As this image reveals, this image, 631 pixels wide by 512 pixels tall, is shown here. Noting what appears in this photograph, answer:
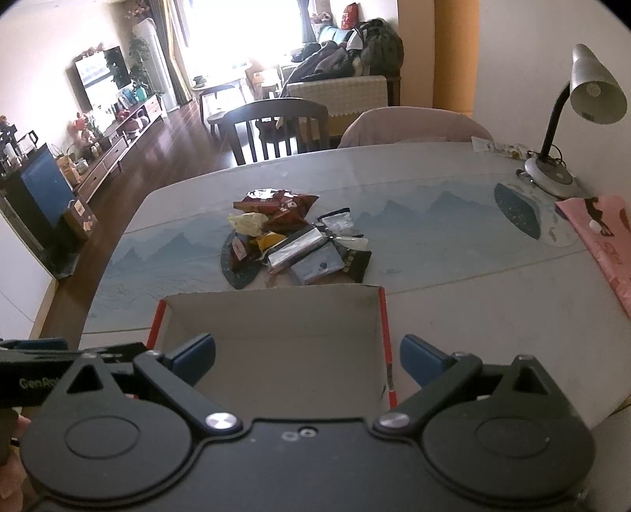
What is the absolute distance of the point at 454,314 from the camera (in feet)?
1.32

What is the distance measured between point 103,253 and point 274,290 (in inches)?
85.40

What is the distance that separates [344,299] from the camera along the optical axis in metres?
0.34

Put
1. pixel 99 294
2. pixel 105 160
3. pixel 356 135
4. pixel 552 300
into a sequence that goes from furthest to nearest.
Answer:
pixel 105 160 > pixel 356 135 > pixel 99 294 > pixel 552 300

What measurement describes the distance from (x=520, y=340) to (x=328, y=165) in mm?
574

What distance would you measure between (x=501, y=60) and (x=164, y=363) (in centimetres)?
133.6

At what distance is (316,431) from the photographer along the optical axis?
0.05 m

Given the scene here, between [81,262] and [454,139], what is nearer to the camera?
[454,139]

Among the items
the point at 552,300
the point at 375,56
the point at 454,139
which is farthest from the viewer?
the point at 375,56

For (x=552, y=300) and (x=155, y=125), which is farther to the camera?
(x=155, y=125)

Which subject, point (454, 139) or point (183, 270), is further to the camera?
point (454, 139)

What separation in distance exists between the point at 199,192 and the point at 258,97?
361.2 centimetres

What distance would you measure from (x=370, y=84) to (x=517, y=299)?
6.257 ft

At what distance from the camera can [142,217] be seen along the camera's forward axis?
0.68 metres

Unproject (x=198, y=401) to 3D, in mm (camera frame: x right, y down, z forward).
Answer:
(-27, 32, 62)

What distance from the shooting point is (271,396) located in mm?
359

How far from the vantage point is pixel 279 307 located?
14.18 inches

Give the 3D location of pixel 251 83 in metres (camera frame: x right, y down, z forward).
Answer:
(-0.838, -2.704, 3.608)

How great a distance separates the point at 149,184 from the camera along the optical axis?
2434 millimetres

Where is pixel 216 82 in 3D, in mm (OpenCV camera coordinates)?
(-1124, -2248, 2907)

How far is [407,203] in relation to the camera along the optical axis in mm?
574

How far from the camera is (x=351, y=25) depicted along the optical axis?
2.25m

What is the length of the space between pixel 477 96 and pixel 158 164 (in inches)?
116.67
